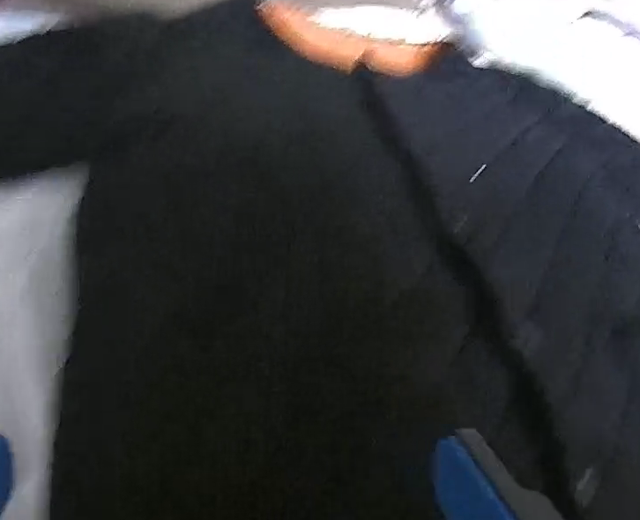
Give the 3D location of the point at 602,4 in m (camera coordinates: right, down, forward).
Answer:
(0.403, -0.356, 0.623)

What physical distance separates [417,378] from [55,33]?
1.229 feet

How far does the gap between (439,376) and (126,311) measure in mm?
181

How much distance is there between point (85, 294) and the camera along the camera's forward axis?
0.289m

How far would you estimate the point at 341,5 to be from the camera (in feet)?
2.182

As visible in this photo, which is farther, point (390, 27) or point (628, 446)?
point (390, 27)

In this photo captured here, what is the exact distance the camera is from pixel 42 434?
23.9 cm

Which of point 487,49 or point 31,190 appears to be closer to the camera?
point 31,190

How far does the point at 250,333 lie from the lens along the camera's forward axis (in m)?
0.291

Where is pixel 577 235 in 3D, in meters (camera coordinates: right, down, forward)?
(0.219, -0.024, 0.424)

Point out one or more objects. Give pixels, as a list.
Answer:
- black jacket [263, 278]

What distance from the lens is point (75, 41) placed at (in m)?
0.381

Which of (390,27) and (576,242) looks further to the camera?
(390,27)

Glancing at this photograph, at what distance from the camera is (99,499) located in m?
0.225

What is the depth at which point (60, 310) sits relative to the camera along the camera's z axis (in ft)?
0.922

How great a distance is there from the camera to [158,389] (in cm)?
26.1

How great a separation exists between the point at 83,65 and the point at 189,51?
0.340 ft

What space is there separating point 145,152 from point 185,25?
0.193m
